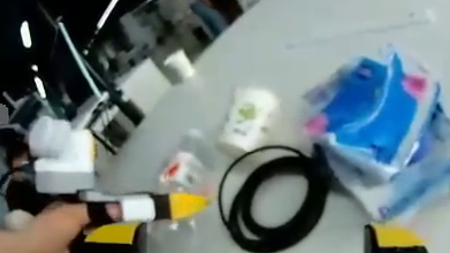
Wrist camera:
From the image, the width of the paper cup at (254, 108) is estimated at 0.051 m.
Seen from the camera, the paper cup at (254, 108) lies at a depth of 0.290 m.
Judging from the image, the paper cup at (254, 108) is about 0.085 m long.
